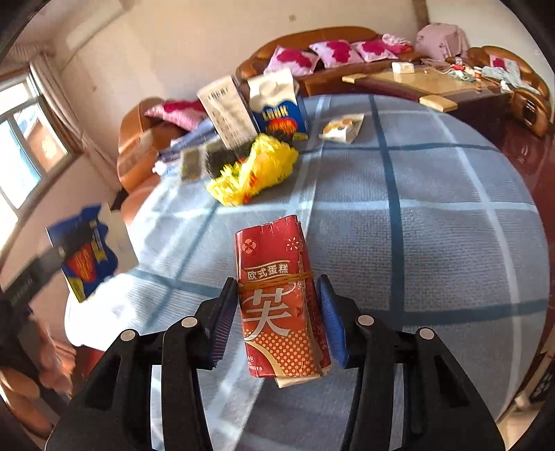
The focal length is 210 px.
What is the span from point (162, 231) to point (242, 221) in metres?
0.125

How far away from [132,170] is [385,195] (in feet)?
4.343

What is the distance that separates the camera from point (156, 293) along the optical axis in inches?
7.76

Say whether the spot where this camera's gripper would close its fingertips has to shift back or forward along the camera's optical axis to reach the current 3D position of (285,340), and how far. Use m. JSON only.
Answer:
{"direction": "back", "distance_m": 0.037}

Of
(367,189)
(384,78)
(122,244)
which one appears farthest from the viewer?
(384,78)

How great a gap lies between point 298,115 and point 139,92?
2609mm

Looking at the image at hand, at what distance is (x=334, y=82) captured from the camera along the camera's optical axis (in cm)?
147.4

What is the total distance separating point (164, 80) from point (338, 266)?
2.723m

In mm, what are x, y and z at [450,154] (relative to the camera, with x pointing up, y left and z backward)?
(86, -208, -179)

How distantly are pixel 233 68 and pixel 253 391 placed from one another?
2.747m

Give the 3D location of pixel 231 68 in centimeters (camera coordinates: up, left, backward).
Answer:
(185.7, 49.7, -196.8)

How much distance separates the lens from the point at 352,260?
6.19 inches

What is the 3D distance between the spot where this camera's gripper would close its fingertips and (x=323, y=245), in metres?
0.064

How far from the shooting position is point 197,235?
24.1 centimetres

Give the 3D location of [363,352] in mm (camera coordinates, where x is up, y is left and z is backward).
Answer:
(-43, -31, -61)

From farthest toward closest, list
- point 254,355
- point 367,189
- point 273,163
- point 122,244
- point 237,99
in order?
1. point 237,99
2. point 273,163
3. point 367,189
4. point 122,244
5. point 254,355

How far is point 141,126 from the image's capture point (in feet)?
3.665

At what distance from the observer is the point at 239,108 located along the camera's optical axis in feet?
0.845

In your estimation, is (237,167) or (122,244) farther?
(237,167)

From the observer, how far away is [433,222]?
0.479 ft

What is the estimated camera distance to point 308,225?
0.194m

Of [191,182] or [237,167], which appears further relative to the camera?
[191,182]

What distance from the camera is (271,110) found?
0.913 feet

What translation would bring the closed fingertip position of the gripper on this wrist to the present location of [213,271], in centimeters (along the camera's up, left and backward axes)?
(-0.6, 5.9, -6.8)

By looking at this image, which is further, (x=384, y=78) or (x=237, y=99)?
(x=384, y=78)

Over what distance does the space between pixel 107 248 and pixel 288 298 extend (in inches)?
6.48

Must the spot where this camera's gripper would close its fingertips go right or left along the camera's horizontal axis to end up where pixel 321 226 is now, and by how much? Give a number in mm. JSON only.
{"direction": "right", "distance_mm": 41}
